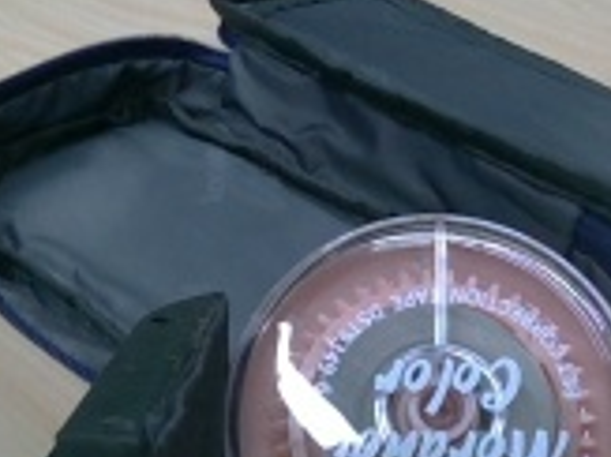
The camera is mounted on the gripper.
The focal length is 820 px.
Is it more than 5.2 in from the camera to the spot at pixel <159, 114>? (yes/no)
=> yes
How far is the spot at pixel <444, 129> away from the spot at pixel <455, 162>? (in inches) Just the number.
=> 0.5
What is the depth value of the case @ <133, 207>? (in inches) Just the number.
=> 11.3
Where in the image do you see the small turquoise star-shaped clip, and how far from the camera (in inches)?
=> no small turquoise star-shaped clip visible
